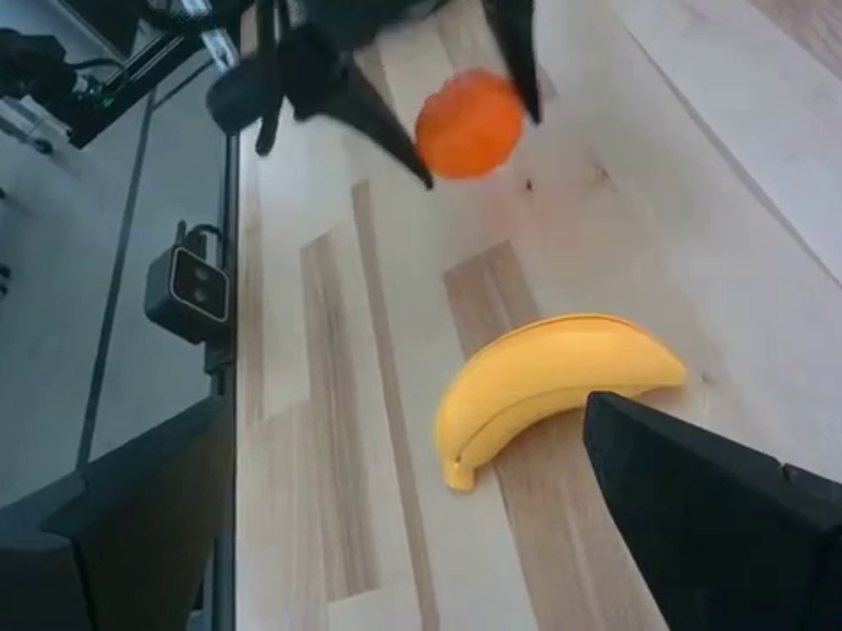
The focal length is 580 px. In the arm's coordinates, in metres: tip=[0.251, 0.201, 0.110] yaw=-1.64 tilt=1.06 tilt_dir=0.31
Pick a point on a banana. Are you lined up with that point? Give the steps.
Banana: at (551, 393)
Spot straight below the gripper: (590, 540)
Gap right in the picture ~ 0.002 m
Gap up in the picture ~ 0.047 m
Picture right, in the arm's axes = (cos(yaw), sin(yaw)) = (cos(-1.64), sin(-1.64)) = (-0.069, -0.998)
Picture up, in the arm's axes = (-sin(yaw), cos(yaw)) = (0.998, -0.069)
Move = gap right * picture right + gap up * picture up = 0.002 * (-0.069, -0.998) + 0.047 * (0.998, -0.069) = (0.047, -0.005) m
New position = tip + move = (0.251, 0.201) + (0.047, -0.005) = (0.298, 0.196) m
Length of the move = sqrt(0.047**2 + (-0.005)**2) = 0.047 m
Lined up (within 0.02 m)? 0.047 >= 0.02, so no
